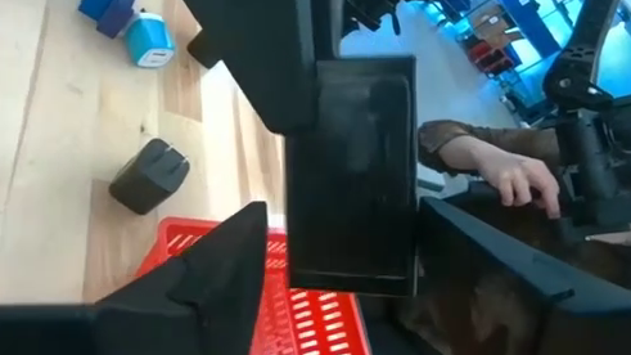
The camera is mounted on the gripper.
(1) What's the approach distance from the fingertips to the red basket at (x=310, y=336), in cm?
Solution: about 14.9 centimetres
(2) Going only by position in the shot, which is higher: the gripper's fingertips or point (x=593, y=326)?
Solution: the gripper's fingertips
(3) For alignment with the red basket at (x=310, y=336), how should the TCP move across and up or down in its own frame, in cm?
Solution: left: 1.0 centimetres, down: 19.0 centimetres
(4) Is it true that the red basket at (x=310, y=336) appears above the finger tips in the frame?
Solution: no
